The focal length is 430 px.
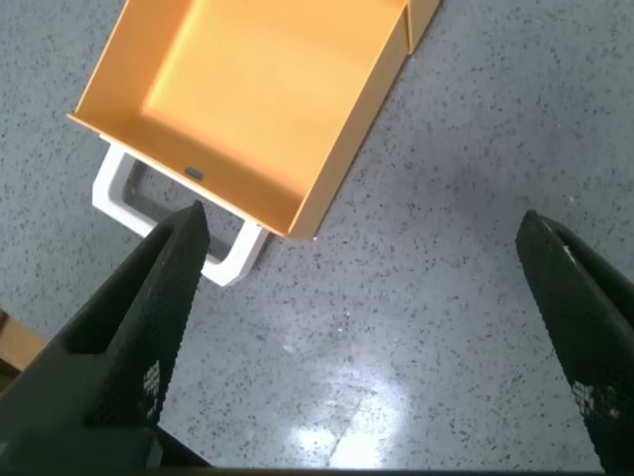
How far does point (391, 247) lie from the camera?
31.7cm

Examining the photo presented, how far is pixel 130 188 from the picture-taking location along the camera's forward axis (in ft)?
1.24

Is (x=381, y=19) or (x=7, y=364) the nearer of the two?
(x=381, y=19)

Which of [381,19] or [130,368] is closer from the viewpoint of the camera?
[130,368]

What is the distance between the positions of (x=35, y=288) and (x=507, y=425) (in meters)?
0.41

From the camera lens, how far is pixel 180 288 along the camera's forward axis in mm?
107

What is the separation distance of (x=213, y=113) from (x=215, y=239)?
0.11m

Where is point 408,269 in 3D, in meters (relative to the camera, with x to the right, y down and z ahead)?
(0.068, 0.023, 0.313)

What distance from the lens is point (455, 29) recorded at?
31.9cm

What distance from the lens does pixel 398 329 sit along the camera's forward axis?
0.31 m

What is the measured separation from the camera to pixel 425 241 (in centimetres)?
31.2

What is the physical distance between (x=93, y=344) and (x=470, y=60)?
12.55 inches

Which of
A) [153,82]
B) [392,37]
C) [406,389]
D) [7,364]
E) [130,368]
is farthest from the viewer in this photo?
[7,364]

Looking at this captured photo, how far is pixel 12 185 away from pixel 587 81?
0.50 m

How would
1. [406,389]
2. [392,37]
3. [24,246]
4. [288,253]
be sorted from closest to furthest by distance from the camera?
[392,37]
[406,389]
[288,253]
[24,246]

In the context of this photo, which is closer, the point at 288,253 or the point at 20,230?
the point at 288,253

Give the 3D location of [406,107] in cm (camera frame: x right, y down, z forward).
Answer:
(6.8, -9.8, 32.4)

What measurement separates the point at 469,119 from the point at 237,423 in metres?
0.29

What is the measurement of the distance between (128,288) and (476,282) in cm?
25.8

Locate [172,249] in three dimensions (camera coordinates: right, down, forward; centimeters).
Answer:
(-3.4, 0.3, 10.3)

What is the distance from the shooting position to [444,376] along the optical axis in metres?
0.30

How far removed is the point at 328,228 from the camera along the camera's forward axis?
331mm

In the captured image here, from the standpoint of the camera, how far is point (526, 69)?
0.997ft
